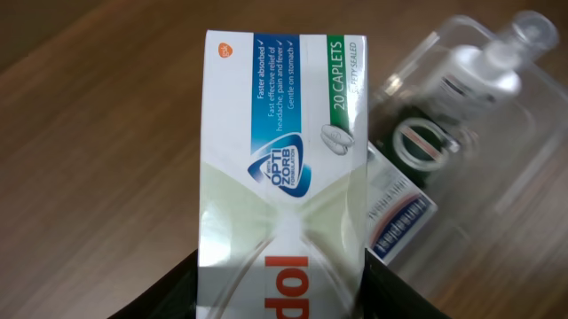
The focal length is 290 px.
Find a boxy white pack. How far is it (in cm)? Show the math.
Pixel: (282, 191)
Edges: (201, 174), (366, 178)
Size in the image = √((366 − 201)² + (178 − 174)²) = 165 px
Actual size ≈ 4.6 cm
Depth = focal length × actual size ÷ size in the image = 290 × 4.6 ÷ 165 = 8.1 cm
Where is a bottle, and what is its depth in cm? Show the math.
Pixel: (474, 81)
Edges: (478, 47), (507, 100)
Size in the image = √((507 − 478)² + (100 − 47)²) = 60 px
Actual size ≈ 5.1 cm
Depth = focal length × actual size ÷ size in the image = 290 × 5.1 ÷ 60 = 24.6 cm
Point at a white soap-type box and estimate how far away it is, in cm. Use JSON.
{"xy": [401, 206], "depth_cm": 27.0}
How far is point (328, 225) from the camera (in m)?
0.078
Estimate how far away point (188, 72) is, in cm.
34.7
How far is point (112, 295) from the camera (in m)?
0.288
